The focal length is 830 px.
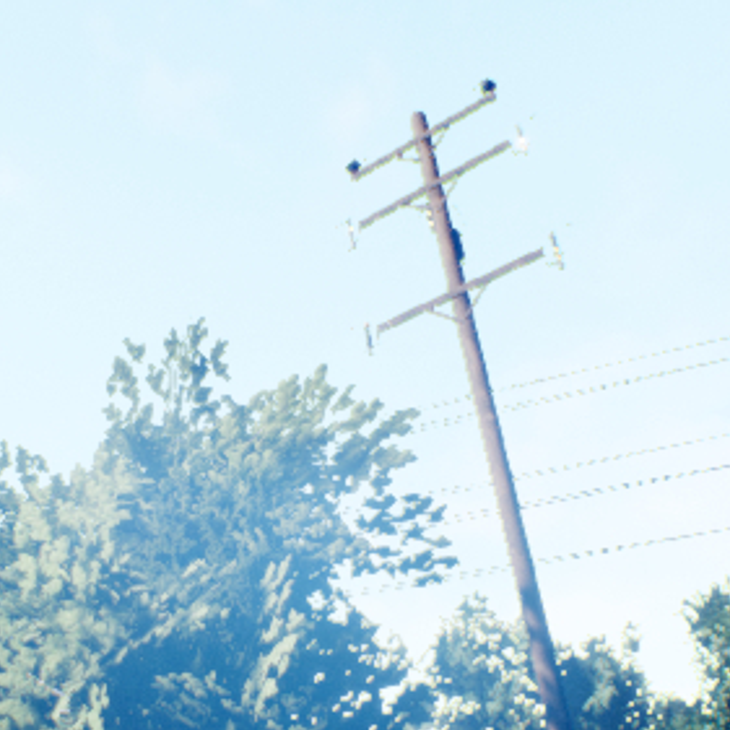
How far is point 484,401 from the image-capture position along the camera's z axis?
30.4 ft

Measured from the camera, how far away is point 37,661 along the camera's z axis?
5.01m

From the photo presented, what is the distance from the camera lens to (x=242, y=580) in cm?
535

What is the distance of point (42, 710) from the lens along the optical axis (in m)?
4.83

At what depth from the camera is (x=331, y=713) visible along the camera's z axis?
5.78m

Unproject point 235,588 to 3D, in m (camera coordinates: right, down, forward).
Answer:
(-0.86, 1.50, 5.15)

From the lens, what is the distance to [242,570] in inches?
217

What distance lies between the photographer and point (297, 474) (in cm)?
707

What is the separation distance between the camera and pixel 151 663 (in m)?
4.96

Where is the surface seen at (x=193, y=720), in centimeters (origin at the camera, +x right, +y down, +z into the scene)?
(-97, 205, 436)

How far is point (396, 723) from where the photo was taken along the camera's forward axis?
5.50m

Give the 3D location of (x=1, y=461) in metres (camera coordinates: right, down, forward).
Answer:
(-2.25, 0.63, 4.79)
